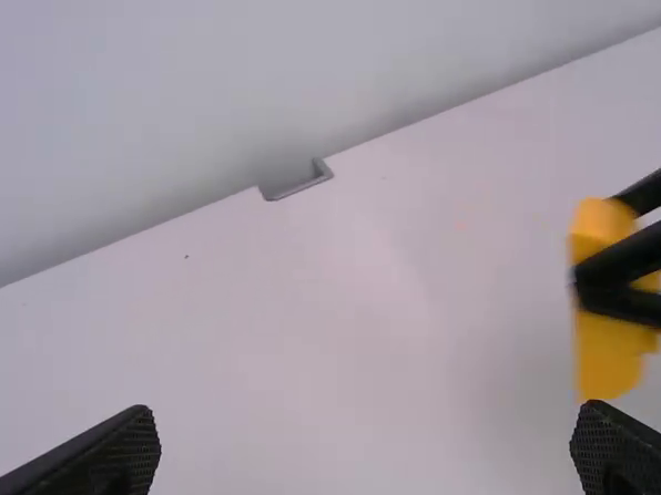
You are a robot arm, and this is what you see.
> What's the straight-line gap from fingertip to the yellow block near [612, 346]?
About 8.8 centimeters
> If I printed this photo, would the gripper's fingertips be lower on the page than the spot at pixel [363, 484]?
No
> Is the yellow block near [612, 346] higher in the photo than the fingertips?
Yes
